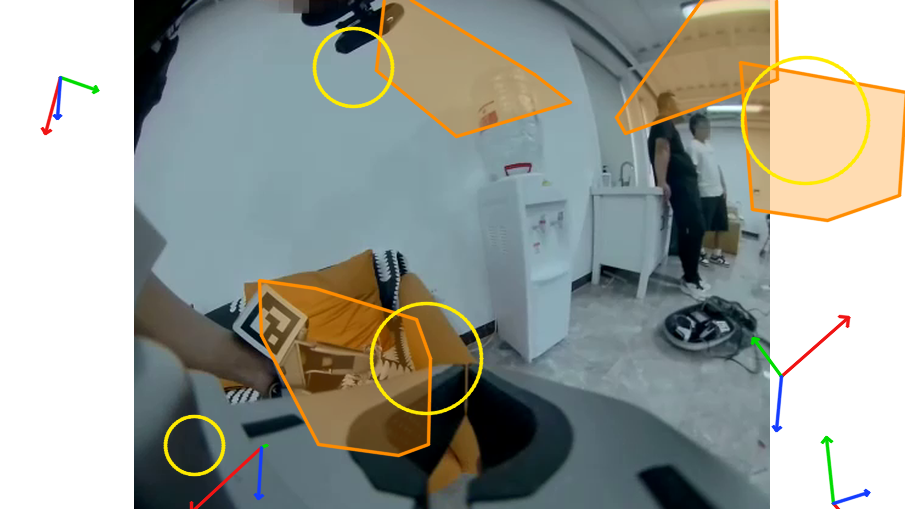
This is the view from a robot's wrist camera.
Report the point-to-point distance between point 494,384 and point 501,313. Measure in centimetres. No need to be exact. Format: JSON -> {"answer_cm": 88}
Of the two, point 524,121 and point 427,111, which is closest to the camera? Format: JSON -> {"answer": "point 524,121"}
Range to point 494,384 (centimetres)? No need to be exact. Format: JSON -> {"answer_cm": 7}
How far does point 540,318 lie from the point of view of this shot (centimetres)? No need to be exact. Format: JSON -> {"answer_cm": 71}
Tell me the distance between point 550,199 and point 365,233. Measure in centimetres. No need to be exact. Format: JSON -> {"answer_cm": 73}
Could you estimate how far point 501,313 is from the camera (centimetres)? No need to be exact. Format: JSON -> {"answer_cm": 89}
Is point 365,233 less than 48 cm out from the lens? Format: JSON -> {"answer": false}
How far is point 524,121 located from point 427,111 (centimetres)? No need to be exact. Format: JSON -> {"answer_cm": 42}
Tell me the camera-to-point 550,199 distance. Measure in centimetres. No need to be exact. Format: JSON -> {"answer_cm": 61}
